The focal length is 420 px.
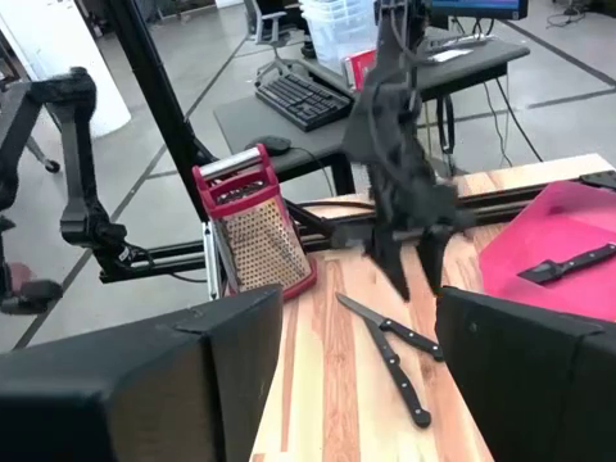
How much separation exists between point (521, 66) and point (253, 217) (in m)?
4.080

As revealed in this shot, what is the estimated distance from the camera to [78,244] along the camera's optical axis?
80.3 centimetres

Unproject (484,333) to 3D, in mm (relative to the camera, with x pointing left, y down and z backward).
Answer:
(-35, 20, -81)

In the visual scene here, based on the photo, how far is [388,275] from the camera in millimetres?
498

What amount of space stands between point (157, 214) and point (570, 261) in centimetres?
271.6

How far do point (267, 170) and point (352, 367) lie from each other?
1.027 feet

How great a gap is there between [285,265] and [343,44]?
688mm

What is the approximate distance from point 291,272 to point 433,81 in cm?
63.4

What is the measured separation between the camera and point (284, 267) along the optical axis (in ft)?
2.281

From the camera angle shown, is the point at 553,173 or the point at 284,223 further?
the point at 553,173

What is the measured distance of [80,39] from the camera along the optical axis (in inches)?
154.77

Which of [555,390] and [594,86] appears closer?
[555,390]

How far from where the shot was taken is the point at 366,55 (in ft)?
3.345

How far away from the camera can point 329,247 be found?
81.0 cm

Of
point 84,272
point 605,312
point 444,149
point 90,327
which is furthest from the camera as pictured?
point 84,272

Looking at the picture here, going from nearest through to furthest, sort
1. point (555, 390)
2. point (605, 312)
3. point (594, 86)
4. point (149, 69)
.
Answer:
point (555, 390) < point (605, 312) < point (149, 69) < point (594, 86)

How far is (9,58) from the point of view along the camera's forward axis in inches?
154.06

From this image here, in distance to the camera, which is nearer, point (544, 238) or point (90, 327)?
point (544, 238)

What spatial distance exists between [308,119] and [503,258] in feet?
2.174

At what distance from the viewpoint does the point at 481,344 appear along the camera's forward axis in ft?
0.270

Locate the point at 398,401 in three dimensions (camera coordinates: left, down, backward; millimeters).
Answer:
(-117, 218, -527)

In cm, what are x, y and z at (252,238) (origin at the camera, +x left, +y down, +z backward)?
(8.8, 1.1, -66.1)

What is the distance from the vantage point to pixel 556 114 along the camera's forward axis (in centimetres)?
294.3
